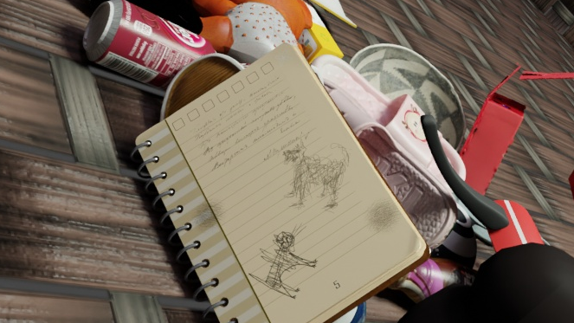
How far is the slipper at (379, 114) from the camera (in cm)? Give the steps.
Edge pixels: (311, 68), (465, 171)
True span across the view: about 21.2 cm
Apparent span = sqrt((465 - 311)^2 + (171 - 68)^2) = 185 px
Focal length: about 790 px
Distance = focal length * true span / apparent span = 790 * 21.2 / 185 = 90.5 cm
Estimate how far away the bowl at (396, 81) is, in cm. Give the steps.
Edge pixels: (356, 52), (465, 134)
True span across the view: about 17.6 cm
Apparent span = sqrt((465 - 356)^2 + (134 - 52)^2) = 136 px
Distance = focal length * true span / apparent span = 790 * 17.6 / 136 = 102.2 cm
